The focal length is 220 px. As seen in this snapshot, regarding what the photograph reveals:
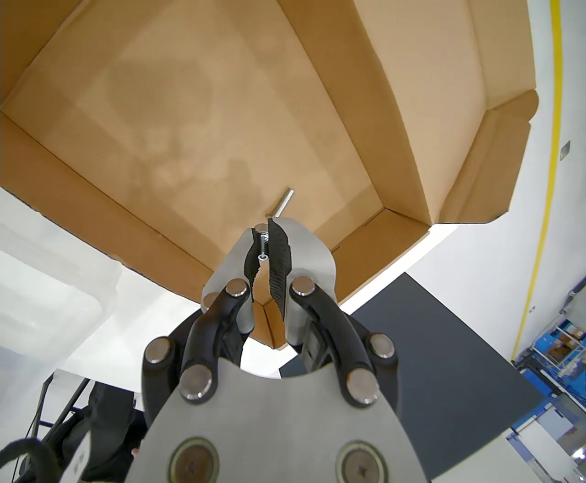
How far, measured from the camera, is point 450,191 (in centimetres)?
22.9

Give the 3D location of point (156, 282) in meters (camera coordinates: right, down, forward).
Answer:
(-0.092, 0.036, 0.164)

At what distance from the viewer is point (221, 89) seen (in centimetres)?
17.0

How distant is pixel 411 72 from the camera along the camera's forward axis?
0.153 m

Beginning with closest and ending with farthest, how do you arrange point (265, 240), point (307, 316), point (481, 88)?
point (307, 316), point (265, 240), point (481, 88)

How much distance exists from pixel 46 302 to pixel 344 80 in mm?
351

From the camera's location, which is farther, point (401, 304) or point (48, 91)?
point (401, 304)

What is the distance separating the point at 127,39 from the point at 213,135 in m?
0.082

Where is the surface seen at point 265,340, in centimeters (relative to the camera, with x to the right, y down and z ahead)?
(-1.7, 11.5, 23.7)

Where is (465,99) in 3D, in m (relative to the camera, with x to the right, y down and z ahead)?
(0.206, -0.150, 0.224)

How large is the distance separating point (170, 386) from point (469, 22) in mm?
389

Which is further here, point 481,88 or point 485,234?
point 485,234

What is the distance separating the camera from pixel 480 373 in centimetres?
61.0

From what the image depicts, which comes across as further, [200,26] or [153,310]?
[153,310]

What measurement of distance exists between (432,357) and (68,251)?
94.3cm

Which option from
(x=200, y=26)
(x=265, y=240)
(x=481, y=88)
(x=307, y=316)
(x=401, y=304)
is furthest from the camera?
(x=401, y=304)

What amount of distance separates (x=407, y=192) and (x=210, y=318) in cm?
21.5

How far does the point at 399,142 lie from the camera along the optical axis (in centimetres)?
17.2

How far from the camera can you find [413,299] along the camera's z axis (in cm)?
84.5

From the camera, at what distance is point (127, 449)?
0.766 m

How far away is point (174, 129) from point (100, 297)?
0.432ft

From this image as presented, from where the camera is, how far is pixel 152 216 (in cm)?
20.2

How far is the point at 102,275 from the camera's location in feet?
0.712
